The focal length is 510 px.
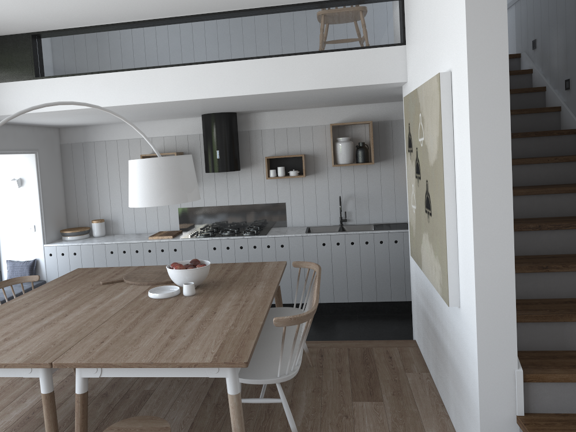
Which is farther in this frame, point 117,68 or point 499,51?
point 117,68

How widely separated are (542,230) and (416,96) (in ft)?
3.72

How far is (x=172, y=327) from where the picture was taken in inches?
110

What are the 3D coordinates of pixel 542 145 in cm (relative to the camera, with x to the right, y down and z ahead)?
(190, -53, 393)

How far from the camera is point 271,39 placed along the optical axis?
4149 millimetres

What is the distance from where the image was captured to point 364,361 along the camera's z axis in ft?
13.4

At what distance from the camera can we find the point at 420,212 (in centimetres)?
348

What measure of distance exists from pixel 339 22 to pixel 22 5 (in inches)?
95.2

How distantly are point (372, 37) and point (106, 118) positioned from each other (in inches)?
118

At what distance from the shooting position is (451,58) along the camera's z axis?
102 inches

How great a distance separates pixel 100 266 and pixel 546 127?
15.6ft

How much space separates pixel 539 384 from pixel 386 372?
149 cm

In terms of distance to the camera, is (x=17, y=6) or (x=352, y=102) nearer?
(x=17, y=6)

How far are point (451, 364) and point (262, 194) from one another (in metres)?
3.53

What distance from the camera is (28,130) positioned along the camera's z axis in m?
5.62

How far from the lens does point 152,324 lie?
2857mm

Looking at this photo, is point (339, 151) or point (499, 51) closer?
point (499, 51)

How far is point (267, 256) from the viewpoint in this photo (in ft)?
18.6

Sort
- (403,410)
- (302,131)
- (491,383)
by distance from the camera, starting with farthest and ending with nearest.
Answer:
1. (302,131)
2. (403,410)
3. (491,383)

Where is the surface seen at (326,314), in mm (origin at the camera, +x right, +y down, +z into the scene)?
(416, 1070, 5690)

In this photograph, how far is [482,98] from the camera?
2.32m

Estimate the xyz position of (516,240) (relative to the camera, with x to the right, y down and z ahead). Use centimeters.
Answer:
(139, 14, 322)

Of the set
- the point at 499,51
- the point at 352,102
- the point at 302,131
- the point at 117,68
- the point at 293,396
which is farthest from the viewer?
the point at 302,131
